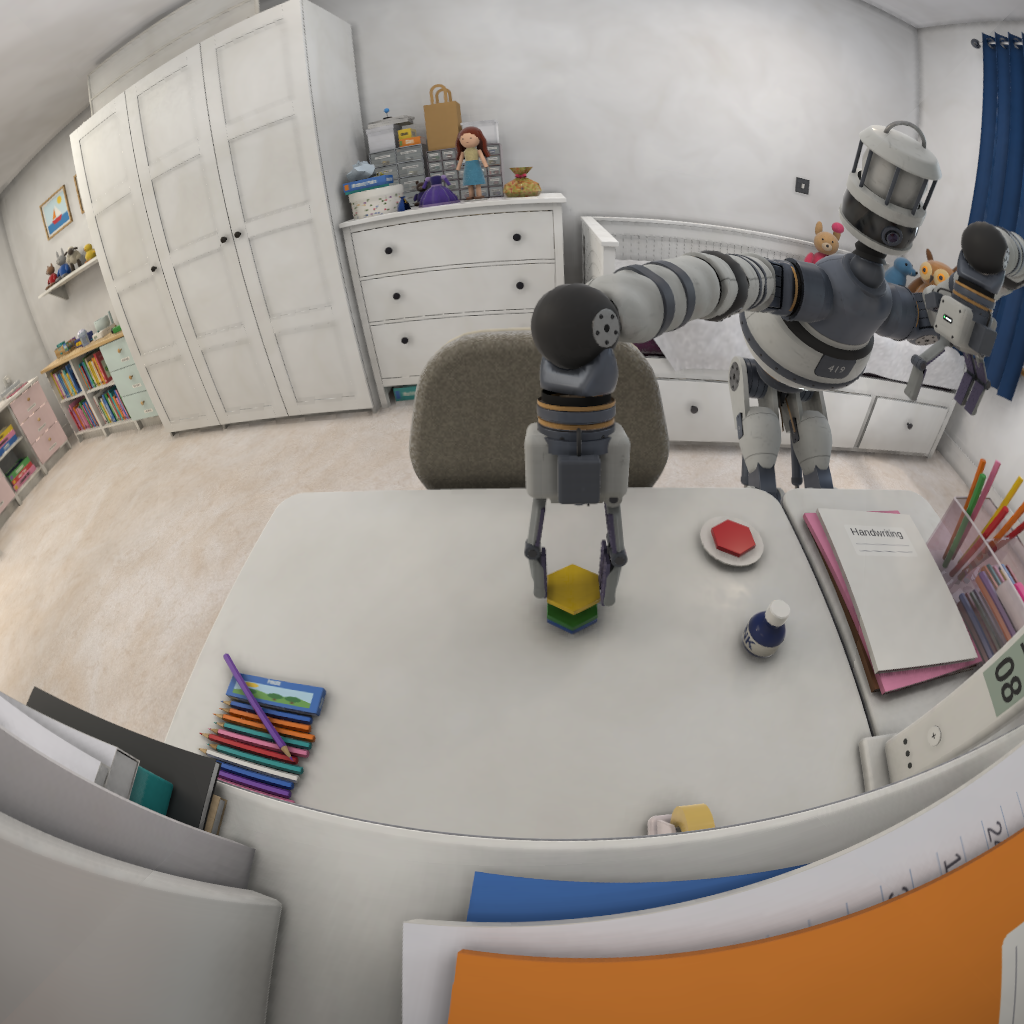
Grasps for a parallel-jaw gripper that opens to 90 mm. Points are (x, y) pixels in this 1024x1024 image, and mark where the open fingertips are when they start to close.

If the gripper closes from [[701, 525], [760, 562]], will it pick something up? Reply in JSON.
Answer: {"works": true}

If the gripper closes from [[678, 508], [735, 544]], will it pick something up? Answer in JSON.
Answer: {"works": false, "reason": "finger_hits_object"}

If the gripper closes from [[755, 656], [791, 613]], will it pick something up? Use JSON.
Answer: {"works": true}

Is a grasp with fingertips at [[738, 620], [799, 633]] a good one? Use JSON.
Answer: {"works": true}

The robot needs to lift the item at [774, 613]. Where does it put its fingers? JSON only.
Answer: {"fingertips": [[733, 617], [801, 643]]}

